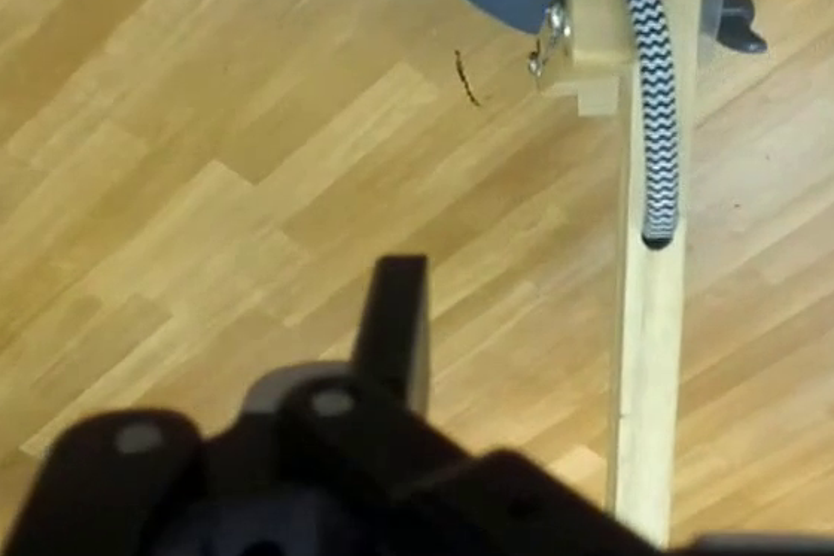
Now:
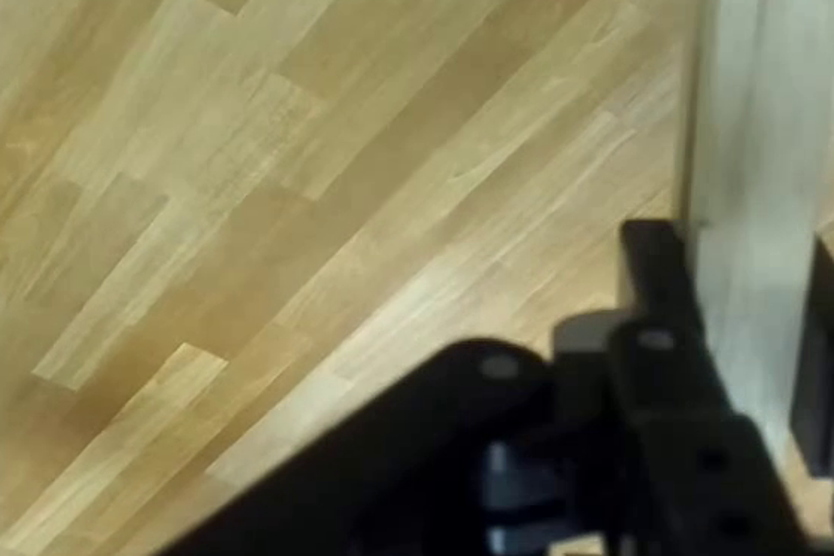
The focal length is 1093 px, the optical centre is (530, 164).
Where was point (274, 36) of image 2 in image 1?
[282, 203]
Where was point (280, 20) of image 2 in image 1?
[290, 192]
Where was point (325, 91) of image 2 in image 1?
[314, 246]
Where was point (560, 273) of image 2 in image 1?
[477, 400]
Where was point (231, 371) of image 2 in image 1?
hidden
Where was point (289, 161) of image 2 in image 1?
[275, 296]
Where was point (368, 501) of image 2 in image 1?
on the gripper
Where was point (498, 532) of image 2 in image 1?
on the gripper
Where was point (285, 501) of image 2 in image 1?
on the gripper
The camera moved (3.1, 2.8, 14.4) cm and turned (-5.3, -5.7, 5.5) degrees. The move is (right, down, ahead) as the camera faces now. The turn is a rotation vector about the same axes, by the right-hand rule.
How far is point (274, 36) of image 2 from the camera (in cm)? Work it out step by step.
In image 1: (282, 203)
Lens distortion: small
With the camera's turn undone = (282, 203) rotated by (5.3, 5.7, -5.5) degrees = (394, 120)
Shift in x = 394 - 274 = 120 px
Pixels from centre = 394 - 530 = -136 px
Depth = (focal length * move right - pixels from centre * move ahead) / shift = (1093 * 3.1 - (-136) * 14.4) / 120 = (3388.3 - (-1958.4)) / 120 = 5346.7 / 120 = 44.6 cm
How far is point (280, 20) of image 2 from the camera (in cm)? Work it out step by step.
In image 1: (290, 192)
Lens distortion: small
With the camera's turn undone = (290, 192) rotated by (5.3, 5.7, -5.5) degrees = (401, 109)
Shift in x = 401 - 280 = 121 px
Pixels from centre = 401 - 530 = -129 px
Depth = (focal length * move right - pixels from centre * move ahead) / shift = (1093 * 3.1 - (-129) * 14.4) / 121 = (3388.3 - (-1857.6)) / 121 = 5245.9 / 121 = 43.4 cm
